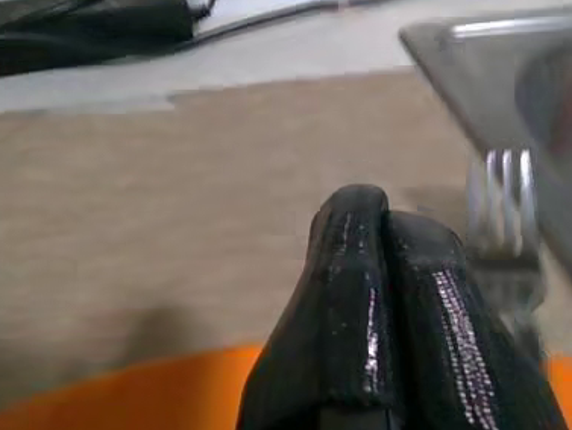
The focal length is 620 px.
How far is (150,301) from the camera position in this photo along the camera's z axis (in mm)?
231

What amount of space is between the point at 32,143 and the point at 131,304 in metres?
0.141

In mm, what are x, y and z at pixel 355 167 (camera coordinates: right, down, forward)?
(33, -21, 286)

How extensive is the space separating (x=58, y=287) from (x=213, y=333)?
0.219 ft

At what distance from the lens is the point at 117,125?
0.336 metres

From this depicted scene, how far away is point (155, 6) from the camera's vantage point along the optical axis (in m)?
0.395

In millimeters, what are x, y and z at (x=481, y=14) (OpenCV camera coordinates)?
(138, -141, 423)

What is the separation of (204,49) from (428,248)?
0.354 metres

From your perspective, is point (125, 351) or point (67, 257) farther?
point (67, 257)

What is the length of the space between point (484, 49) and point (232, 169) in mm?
194

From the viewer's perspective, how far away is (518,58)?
1.221 feet

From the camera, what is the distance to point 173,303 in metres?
0.229

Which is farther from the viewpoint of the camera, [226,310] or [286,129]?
[286,129]

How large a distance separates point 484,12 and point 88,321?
0.341m

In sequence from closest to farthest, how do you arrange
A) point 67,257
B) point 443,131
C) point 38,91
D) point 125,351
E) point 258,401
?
point 258,401, point 125,351, point 67,257, point 443,131, point 38,91

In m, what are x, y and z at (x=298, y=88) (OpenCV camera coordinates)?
(0.007, -0.072, 0.353)

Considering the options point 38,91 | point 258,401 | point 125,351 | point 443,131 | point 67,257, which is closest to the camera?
point 258,401

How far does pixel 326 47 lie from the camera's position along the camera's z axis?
0.394m

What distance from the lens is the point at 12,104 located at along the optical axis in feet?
1.207

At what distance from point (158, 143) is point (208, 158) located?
0.106ft

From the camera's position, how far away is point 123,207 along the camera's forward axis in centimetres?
27.7

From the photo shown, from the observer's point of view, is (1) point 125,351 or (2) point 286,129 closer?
(1) point 125,351

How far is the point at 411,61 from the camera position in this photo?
0.374 m
